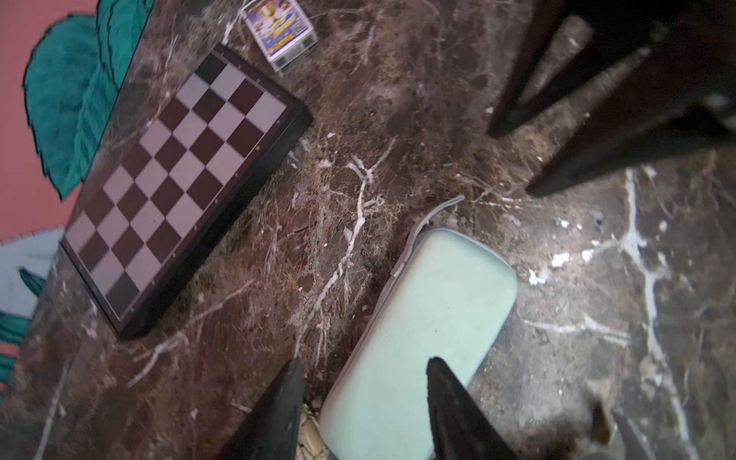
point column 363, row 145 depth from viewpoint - 10.6 in
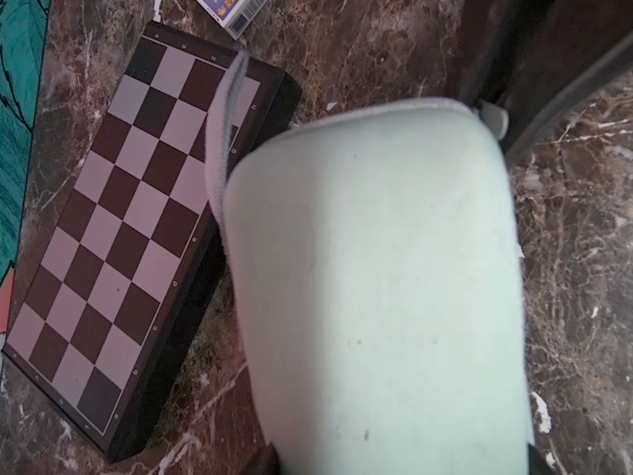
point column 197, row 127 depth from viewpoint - 12.0 in
